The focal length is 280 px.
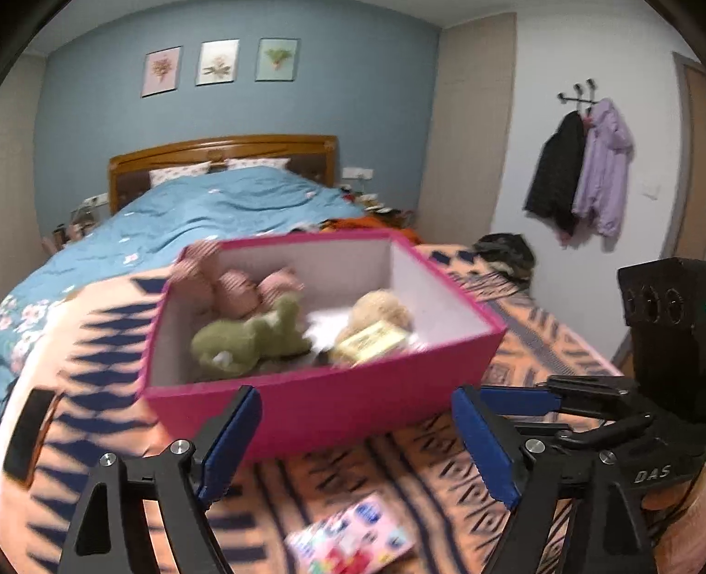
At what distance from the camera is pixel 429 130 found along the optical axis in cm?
221.2

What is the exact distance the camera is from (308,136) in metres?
1.889

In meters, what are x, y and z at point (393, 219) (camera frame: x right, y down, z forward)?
(0.296, -0.506, 2.059)

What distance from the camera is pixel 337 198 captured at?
5.405 feet

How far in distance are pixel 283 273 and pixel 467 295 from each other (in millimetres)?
228

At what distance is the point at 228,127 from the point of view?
163.2cm

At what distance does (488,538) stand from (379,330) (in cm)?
23.7

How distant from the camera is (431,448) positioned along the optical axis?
0.228 m

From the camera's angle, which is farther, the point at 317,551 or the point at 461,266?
the point at 461,266

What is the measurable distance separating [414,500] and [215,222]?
1173mm

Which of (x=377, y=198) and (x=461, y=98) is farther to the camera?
(x=377, y=198)

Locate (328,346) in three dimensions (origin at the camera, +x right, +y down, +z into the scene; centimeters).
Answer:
(-3.0, 7.1, 33.5)

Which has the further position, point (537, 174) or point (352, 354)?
point (537, 174)

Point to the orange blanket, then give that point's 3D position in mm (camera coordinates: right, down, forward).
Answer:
(402,472), at (43, 159, 205)

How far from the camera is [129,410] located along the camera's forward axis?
210 mm

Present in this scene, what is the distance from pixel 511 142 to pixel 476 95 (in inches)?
20.34

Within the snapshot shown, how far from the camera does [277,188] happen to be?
63.29 inches

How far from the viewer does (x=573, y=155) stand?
3.284ft
